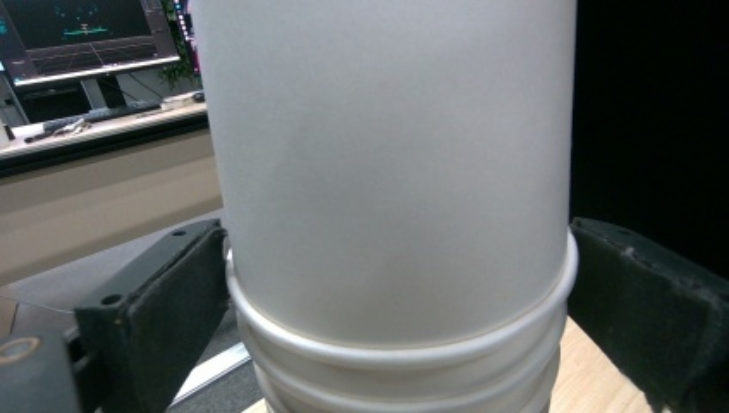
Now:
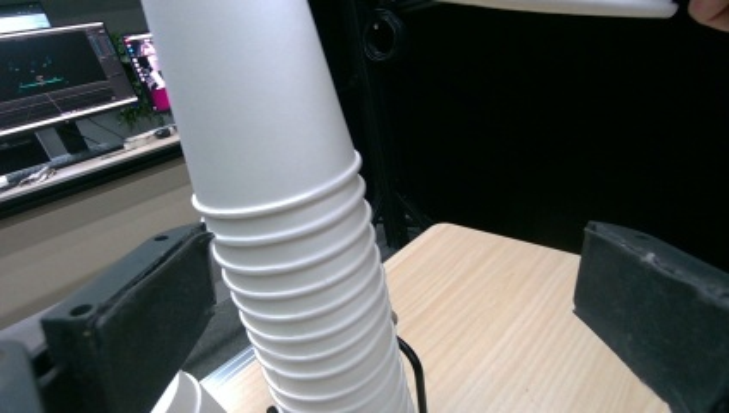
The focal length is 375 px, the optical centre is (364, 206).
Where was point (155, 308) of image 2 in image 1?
on the gripper
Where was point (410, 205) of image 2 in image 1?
hidden
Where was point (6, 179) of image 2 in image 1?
[42, 127]
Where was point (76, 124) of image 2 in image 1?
[116, 78]
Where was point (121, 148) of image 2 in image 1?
[157, 108]
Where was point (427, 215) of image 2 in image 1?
hidden
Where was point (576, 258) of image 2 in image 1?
hidden
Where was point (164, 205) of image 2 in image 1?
[194, 172]
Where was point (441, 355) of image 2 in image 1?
out of view
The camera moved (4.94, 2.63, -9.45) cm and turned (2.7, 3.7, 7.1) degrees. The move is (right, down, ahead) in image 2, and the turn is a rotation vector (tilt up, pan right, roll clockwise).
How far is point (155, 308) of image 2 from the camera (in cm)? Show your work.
Match in image 1: it moves with the camera, so can't triangulate
Estimated depth ≈ 6.8 cm
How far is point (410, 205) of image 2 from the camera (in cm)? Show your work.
Match in image 1: hidden, so can't triangulate
Estimated depth ≈ 159.2 cm
